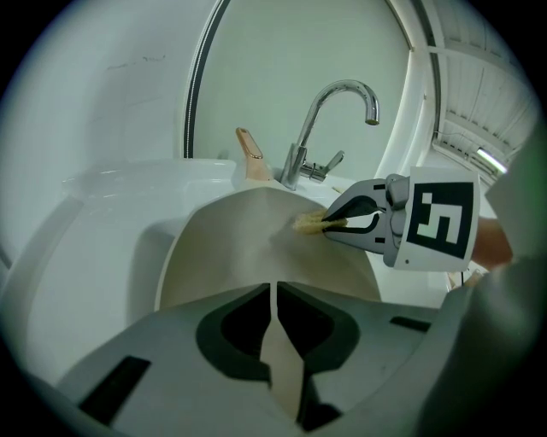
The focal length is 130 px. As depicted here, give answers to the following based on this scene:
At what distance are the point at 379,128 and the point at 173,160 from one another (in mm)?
1278

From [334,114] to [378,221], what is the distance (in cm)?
62.7

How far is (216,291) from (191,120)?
0.43 metres

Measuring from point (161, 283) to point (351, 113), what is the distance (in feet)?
3.01

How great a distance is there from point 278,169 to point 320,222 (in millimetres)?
186

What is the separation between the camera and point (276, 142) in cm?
43.8

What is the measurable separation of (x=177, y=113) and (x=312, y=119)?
267 millimetres

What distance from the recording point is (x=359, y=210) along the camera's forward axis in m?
0.17

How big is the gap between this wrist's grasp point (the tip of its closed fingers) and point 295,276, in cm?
13.3

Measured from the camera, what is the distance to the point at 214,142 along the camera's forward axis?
1.139ft

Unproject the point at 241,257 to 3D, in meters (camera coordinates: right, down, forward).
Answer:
(-0.055, 0.066, 0.212)

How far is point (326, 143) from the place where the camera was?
56.2 centimetres

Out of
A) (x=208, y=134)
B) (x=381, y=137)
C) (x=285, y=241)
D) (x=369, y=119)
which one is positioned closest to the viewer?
(x=369, y=119)

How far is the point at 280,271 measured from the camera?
225mm

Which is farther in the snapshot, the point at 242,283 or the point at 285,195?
the point at 285,195

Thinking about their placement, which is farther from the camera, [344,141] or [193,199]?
[344,141]

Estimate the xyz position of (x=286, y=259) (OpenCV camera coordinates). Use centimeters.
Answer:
(2.5, 8.0, 24.2)

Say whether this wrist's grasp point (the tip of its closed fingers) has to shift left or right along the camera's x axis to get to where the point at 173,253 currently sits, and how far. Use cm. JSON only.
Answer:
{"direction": "left", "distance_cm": 10.1}

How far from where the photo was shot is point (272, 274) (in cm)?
21.6

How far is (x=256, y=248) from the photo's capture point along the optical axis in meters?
0.23

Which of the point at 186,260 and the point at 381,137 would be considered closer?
the point at 186,260

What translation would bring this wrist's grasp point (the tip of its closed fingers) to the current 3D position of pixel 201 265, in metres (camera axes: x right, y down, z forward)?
(-0.098, 0.006, 0.034)

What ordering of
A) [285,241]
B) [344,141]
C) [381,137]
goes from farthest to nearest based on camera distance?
[381,137], [344,141], [285,241]

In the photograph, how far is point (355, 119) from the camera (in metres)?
0.55

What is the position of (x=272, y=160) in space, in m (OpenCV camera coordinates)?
(-0.006, -0.227, 0.475)

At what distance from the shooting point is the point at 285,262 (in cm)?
23.9

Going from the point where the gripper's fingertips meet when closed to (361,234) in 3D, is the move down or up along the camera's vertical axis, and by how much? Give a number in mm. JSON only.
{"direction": "up", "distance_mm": 32}
